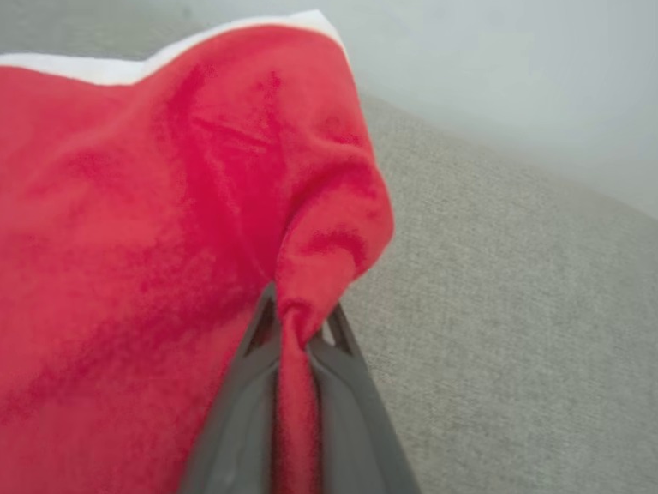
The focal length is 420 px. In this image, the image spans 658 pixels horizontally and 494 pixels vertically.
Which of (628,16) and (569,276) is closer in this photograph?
(569,276)

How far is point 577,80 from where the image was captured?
34.3cm

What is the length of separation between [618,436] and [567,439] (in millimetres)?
26

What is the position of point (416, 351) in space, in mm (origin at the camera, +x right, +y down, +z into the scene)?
(34, 41, 163)

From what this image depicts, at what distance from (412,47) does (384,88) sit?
0.140ft

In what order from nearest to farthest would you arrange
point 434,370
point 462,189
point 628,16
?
point 434,370 → point 462,189 → point 628,16

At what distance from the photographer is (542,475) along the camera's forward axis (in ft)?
0.49

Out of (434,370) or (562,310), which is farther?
(562,310)

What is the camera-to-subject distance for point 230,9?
37.4 cm

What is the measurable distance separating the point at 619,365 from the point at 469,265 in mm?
81

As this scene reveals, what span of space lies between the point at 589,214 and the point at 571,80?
5.99 inches

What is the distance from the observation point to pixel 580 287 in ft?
0.69

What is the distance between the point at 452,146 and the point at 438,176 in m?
0.03

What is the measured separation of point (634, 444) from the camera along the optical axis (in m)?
0.17

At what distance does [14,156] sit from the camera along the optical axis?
0.499 ft

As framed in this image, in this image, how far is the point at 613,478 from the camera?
0.514 feet

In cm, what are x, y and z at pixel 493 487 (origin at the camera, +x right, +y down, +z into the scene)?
(5.8, 8.4, 14.2)

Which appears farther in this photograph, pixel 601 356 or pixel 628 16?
pixel 628 16

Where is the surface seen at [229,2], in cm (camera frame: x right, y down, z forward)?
(-8.5, -20.8, 37.1)

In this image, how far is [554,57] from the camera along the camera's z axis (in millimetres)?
336

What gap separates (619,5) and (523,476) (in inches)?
12.53

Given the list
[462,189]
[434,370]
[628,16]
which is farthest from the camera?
[628,16]

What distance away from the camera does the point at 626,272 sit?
22.8 cm
